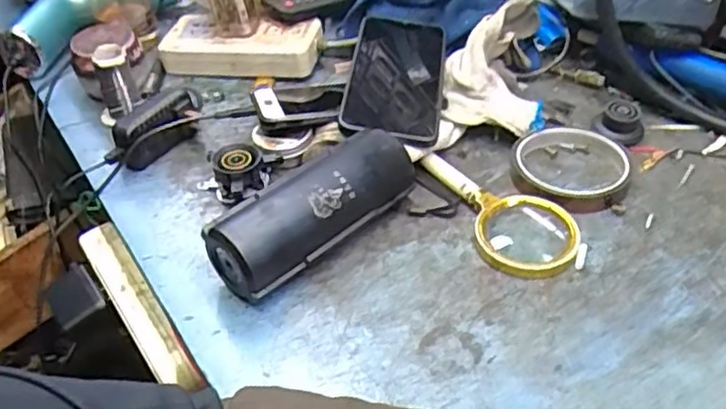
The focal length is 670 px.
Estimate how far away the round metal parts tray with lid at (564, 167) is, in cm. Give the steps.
Endpoints: (511, 153), (631, 169)
Physical span ≈ 9.3 cm
Span in the image = √((631 - 511)² + (169 - 153)²) = 121 px
Distance = focal length × physical span / span in the image = 670 × 9.3 / 121 = 51.5 cm
